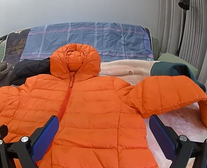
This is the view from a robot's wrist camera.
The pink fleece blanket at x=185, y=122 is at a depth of 247 mm.
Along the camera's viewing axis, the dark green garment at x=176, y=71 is 335 mm out.
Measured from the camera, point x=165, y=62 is 400 mm away.
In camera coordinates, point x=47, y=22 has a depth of 1086 mm.
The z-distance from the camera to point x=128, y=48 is 1123 mm.
